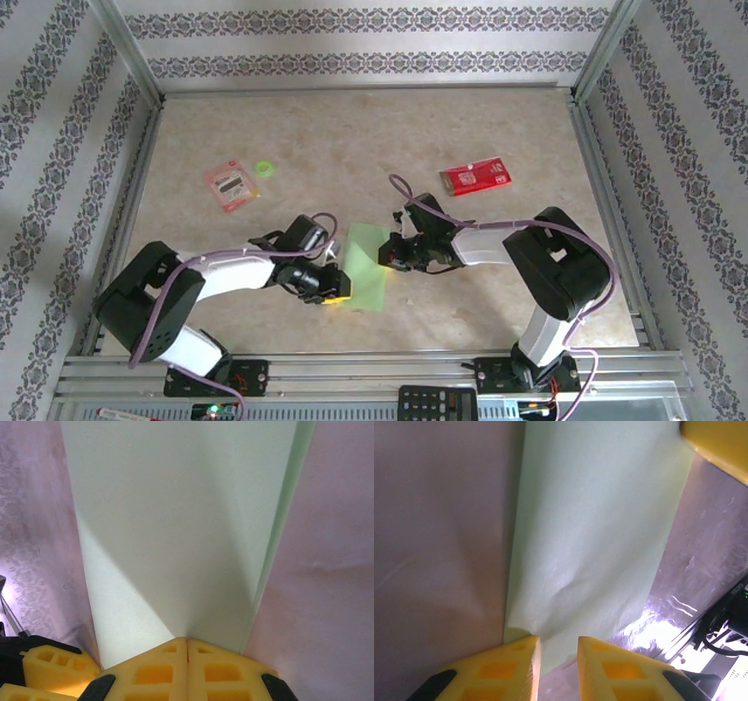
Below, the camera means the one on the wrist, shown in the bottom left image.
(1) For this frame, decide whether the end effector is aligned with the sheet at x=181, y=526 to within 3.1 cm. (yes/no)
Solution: No
